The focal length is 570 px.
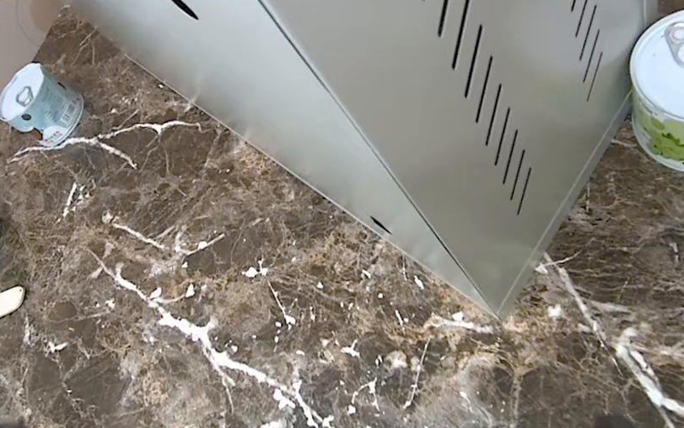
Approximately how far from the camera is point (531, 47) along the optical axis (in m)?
0.26

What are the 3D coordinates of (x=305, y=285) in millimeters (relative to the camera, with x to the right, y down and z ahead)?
(-30, 50, 466)

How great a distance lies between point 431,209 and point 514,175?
77 millimetres

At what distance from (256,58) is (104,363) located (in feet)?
1.35

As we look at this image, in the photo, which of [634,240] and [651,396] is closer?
[651,396]

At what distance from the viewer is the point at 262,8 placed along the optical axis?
0.458ft

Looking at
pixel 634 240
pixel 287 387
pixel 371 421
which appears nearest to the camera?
pixel 634 240

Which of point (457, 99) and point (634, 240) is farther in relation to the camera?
point (634, 240)

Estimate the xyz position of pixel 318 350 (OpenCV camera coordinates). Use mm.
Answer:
(-19, 91, 443)

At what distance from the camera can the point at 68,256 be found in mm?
597

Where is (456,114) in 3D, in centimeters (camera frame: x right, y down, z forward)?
(4.6, -3.9, 23.5)

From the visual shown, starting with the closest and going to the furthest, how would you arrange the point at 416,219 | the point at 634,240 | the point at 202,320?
the point at 416,219
the point at 634,240
the point at 202,320

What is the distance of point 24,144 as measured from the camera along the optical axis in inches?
28.00

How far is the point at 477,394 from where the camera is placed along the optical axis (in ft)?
1.27

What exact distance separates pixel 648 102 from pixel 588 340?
0.455 ft

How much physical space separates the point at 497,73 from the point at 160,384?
0.38 meters

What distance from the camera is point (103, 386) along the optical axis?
51.5 cm

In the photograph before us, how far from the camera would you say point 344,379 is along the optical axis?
0.43 m

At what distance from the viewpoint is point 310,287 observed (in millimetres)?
463

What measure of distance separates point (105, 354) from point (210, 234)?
5.38 inches

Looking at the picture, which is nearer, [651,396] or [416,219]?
[416,219]

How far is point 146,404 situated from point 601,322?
1.151 ft

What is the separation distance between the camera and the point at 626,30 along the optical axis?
13.34 inches
